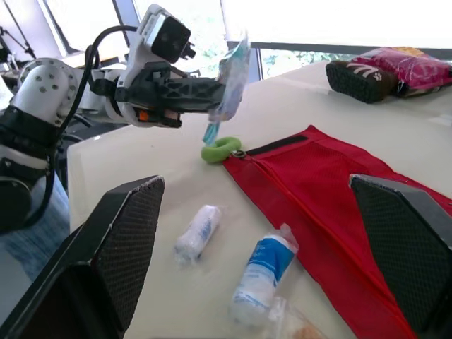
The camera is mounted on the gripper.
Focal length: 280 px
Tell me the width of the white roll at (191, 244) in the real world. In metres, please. 0.03 metres.
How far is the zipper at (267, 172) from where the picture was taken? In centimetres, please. 38 centimetres.
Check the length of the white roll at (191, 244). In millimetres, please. 75 millimetres.
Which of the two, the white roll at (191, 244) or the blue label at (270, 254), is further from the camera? The white roll.
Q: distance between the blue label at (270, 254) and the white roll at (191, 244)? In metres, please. 0.09 metres.
